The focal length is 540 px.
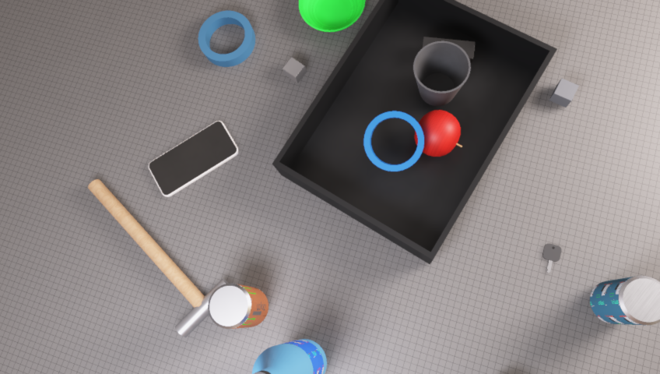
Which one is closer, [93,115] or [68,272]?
[68,272]

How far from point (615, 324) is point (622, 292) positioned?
0.434 ft

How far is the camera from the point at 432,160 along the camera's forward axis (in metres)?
0.93

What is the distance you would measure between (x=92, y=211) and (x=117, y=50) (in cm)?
32.1

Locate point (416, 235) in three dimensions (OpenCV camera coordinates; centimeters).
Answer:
(14.4, 8.2, 90.7)

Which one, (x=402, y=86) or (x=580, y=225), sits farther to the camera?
(x=402, y=86)

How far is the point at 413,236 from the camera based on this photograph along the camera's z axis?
2.975ft

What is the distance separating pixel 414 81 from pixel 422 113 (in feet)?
0.20

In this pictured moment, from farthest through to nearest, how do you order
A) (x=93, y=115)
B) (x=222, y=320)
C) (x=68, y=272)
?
(x=93, y=115) > (x=68, y=272) > (x=222, y=320)

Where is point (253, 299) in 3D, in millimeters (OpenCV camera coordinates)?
(-115, 169, 814)

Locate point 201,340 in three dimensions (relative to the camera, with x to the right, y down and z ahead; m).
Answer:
(-0.217, 0.259, 0.911)

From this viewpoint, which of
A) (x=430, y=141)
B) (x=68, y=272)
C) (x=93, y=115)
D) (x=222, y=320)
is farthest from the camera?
(x=93, y=115)

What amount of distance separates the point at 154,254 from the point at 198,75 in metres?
0.35

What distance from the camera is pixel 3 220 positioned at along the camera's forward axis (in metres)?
1.00

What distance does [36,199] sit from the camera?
1006 millimetres

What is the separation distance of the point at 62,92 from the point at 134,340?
49.9cm

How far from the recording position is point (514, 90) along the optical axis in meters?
0.94

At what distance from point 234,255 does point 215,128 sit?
235 millimetres

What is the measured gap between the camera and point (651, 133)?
903 millimetres

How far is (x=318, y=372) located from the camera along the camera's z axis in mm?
786

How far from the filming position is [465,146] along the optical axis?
0.93 meters

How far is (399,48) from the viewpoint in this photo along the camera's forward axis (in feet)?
3.24
